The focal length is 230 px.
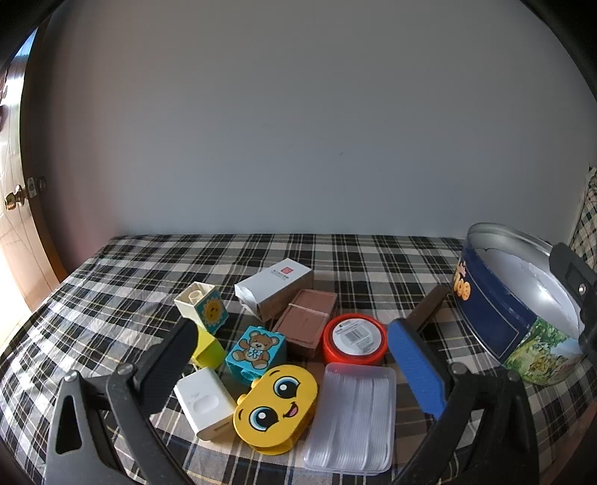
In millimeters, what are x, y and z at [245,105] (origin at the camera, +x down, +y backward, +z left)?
(-237, -300, 73)

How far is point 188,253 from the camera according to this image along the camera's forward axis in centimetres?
34.9

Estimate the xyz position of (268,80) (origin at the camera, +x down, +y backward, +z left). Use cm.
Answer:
(-27.1, -27.6, 3.6)

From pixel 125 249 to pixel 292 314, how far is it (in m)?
0.380

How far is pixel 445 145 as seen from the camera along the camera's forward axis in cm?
28.8

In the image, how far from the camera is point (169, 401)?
137mm

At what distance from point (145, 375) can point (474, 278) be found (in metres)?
0.261

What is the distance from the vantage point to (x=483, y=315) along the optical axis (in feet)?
0.519

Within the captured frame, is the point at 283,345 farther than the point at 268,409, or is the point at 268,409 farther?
the point at 283,345

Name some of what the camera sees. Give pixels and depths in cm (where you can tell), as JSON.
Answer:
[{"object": "red-lidded round container", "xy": [355, 340], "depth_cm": 16.7}, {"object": "sun-print block", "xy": [203, 304], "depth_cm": 18.5}, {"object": "white carton", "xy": [274, 287], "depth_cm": 22.6}, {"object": "teddy-bear block", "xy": [256, 349], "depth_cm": 15.5}, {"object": "clear plastic case", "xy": [353, 410]}, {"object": "brass knob", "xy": [17, 200]}]

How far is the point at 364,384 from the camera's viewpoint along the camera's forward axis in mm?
134

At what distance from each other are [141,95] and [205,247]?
0.341 meters

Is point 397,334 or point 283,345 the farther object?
point 283,345

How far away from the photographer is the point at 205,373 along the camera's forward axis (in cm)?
14.4

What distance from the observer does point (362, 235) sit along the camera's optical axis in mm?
378

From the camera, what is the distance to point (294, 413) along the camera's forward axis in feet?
0.367

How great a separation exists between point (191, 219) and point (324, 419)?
0.397m
